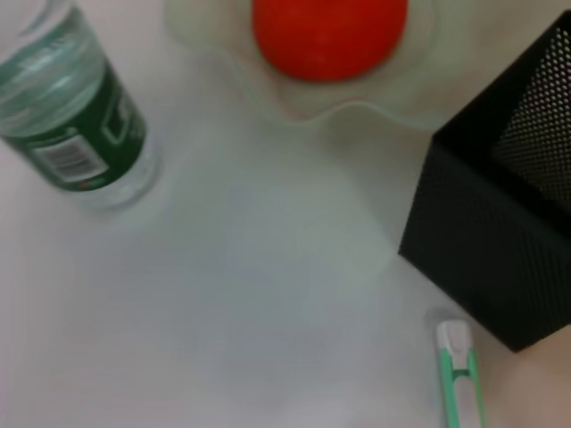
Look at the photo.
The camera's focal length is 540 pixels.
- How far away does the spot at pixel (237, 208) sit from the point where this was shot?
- 29.1 centimeters
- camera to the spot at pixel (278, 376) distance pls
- 25.3 centimeters
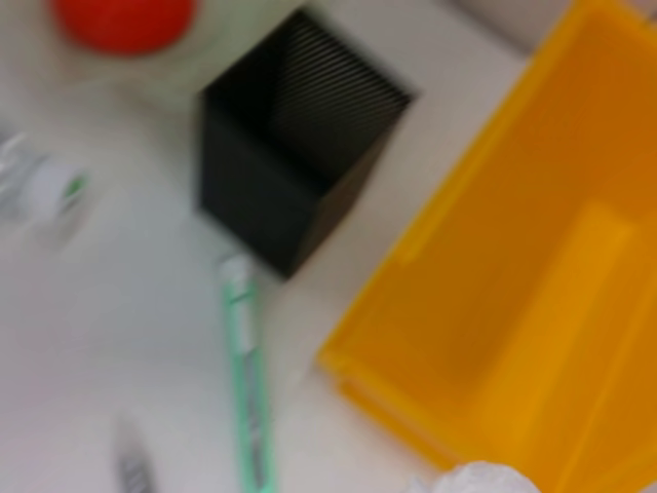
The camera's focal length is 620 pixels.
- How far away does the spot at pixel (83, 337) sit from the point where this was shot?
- 32.9 centimeters
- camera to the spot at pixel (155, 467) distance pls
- 31.1 centimeters
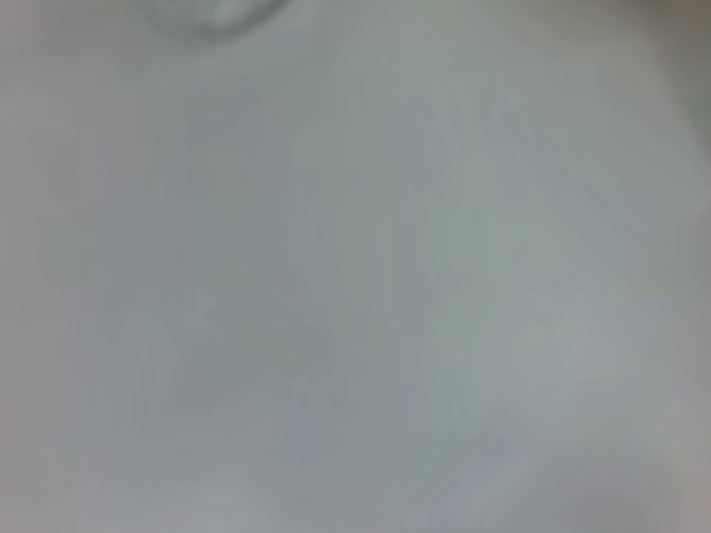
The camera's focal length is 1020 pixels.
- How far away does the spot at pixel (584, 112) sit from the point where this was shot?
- 28.8 centimeters
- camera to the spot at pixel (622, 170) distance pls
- 28.1 centimeters
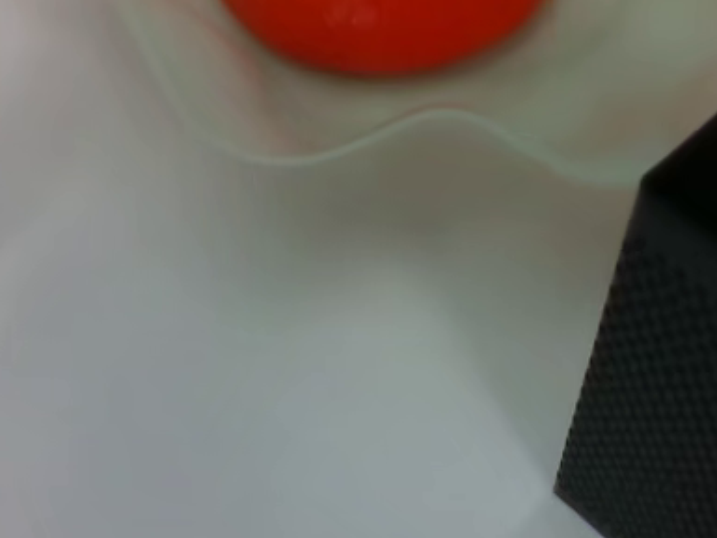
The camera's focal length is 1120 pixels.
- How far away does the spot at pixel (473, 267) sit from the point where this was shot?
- 25.2 centimeters
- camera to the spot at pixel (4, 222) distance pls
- 26.6 centimeters
